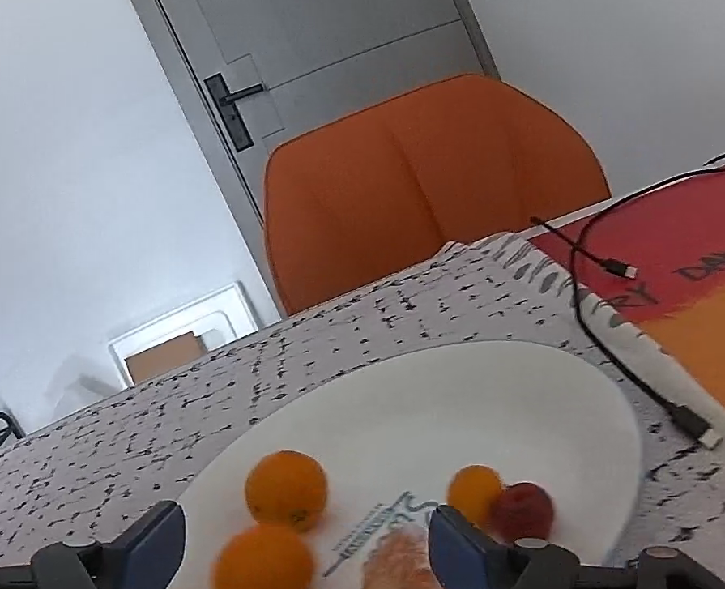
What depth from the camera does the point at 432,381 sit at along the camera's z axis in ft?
0.975

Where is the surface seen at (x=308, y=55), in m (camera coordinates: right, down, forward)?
(-0.141, -0.685, 1.632)

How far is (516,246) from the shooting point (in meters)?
0.493

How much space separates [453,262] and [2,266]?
1664mm

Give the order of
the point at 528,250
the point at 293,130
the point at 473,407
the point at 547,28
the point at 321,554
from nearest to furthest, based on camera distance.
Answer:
the point at 321,554 → the point at 473,407 → the point at 528,250 → the point at 547,28 → the point at 293,130

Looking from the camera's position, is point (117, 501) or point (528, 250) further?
point (528, 250)

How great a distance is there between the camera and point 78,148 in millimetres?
1621

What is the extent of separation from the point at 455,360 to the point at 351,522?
0.094 metres

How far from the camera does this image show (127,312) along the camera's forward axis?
1.772 m

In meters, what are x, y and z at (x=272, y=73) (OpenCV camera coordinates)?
(-0.242, -0.634, 1.632)

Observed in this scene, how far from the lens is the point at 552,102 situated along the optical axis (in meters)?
1.450

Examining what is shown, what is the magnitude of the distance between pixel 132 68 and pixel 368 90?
26.88 inches

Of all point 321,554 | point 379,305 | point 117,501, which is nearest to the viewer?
point 321,554

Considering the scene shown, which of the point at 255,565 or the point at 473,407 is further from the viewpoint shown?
the point at 473,407

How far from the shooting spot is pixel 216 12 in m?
1.564

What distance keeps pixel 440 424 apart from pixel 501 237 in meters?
0.302

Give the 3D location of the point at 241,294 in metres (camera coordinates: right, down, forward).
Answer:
(-0.356, -0.003, 1.776)

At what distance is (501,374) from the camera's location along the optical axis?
0.276m

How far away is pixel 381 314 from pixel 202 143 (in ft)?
4.420

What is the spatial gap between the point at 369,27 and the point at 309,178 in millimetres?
1043

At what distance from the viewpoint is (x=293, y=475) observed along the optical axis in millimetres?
255

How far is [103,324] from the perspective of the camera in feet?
5.813

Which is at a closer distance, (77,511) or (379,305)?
(77,511)
